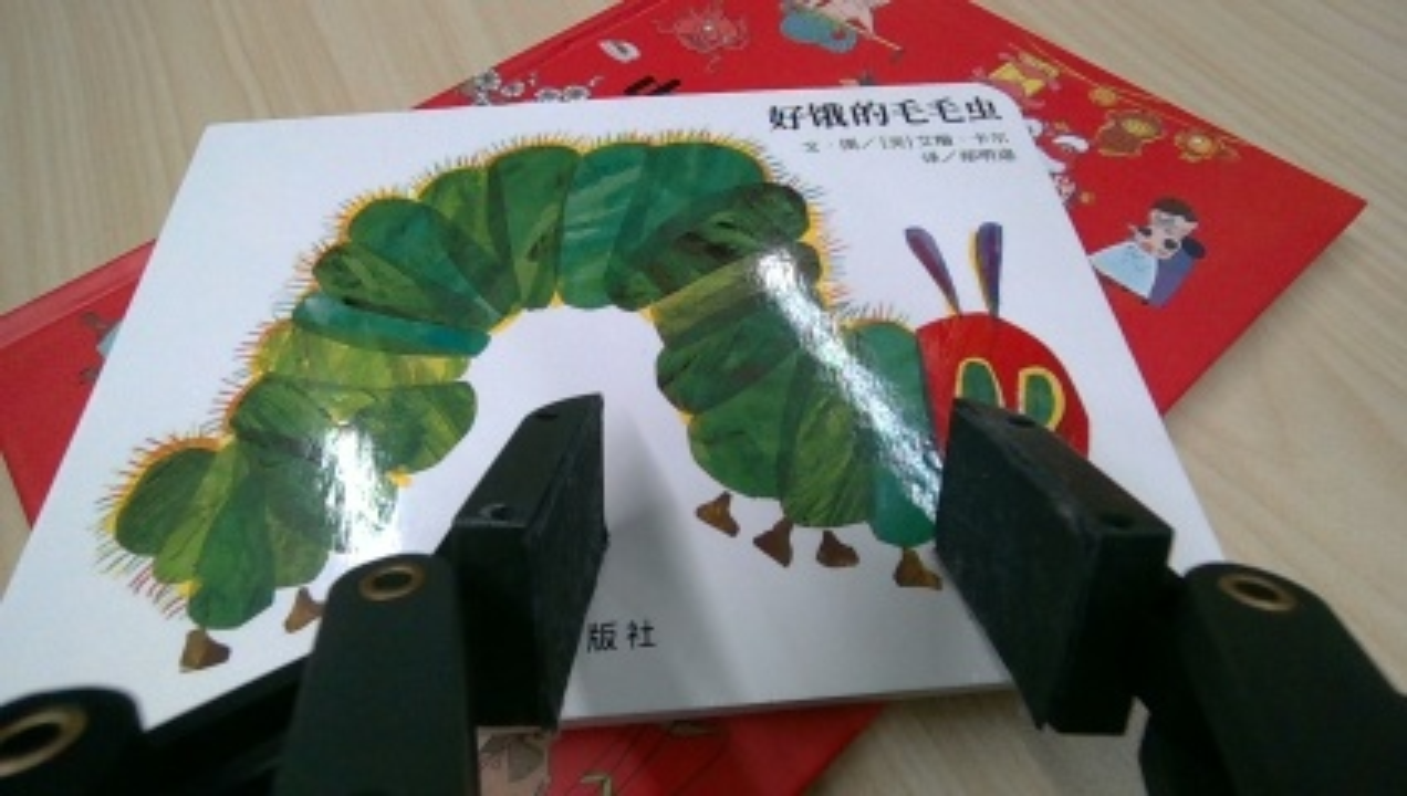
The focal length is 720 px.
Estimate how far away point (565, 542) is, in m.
0.075
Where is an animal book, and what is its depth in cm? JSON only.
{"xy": [784, 263], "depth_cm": 13.6}
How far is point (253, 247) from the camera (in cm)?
14.0
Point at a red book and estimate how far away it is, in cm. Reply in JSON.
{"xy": [1199, 243], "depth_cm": 15.1}
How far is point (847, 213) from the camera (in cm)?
14.2
